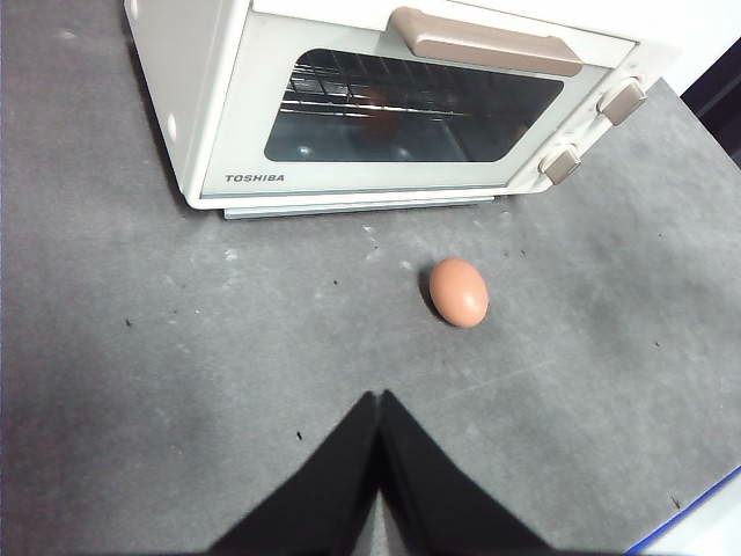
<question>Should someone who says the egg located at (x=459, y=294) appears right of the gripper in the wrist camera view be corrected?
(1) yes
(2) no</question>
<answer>2</answer>
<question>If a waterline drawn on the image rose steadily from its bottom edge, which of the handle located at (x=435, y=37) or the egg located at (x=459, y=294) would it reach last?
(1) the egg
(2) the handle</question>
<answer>2</answer>
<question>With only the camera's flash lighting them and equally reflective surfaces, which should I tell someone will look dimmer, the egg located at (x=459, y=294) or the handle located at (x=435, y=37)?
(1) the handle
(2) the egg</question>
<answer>2</answer>
